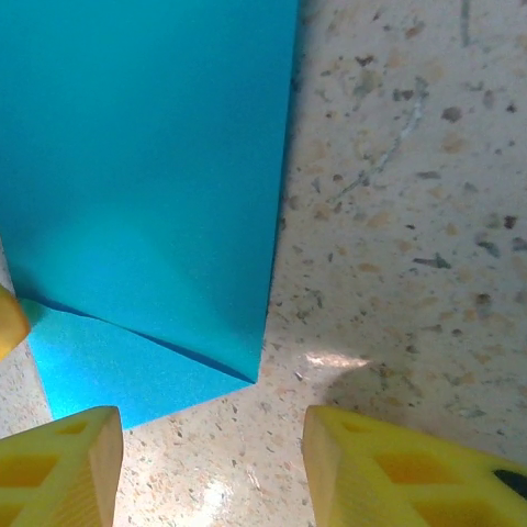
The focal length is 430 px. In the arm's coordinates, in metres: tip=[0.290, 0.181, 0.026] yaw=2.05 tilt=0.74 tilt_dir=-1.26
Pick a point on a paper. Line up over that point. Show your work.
Paper: at (130, 120)
Where the gripper would land: (260, 389)
Error right in the picture ≈ -0.036 m
Error up in the picture ≈ 0.063 m
Picture right, in the arm's axes = (cos(yaw), sin(yaw)) = (cos(2.05), sin(2.05)) = (-0.461, 0.887)
Picture up, in the arm's axes = (-sin(yaw), cos(yaw)) = (-0.887, -0.461)
Move = error right × picture right + error up × picture up = -0.036 × (-0.461, 0.887) + 0.063 × (-0.887, -0.461) = (-0.039, -0.061) m
New position = tip + move = (0.290, 0.181) + (-0.039, -0.061) = (0.251, 0.120) m
Distance to move = √((-0.039)² + (-0.061)²) = 0.072 m
Lined up before moving (within 0.02 m)? 0.072 ≥ 0.02, so no
